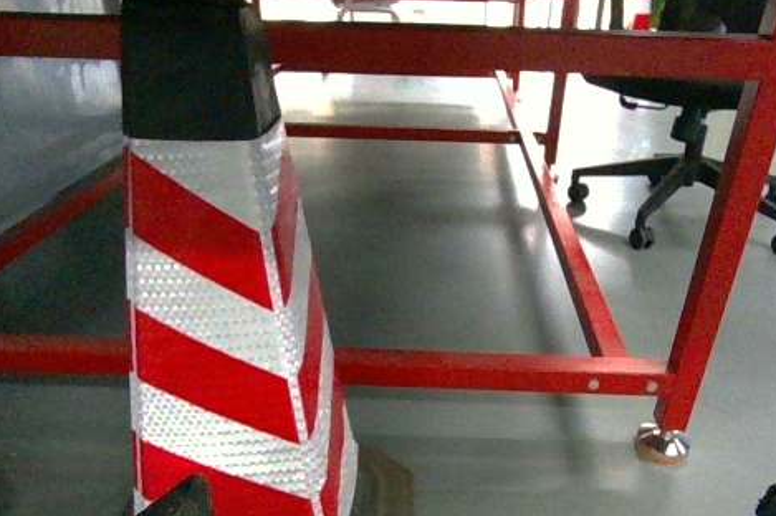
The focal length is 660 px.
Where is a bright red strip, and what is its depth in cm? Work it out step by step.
Pixel: (172, 219)
Edges: (129, 191), (267, 278)
Span in pixels = √((267 − 129)² + (278 − 191)²) = 163 px
Actual span ≈ 12.1 cm
Depth = focal length × actual span / span in pixels = 660 × 12.1 / 163 = 49.0 cm
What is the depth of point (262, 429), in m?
0.588
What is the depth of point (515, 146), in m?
2.384
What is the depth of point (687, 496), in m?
0.879
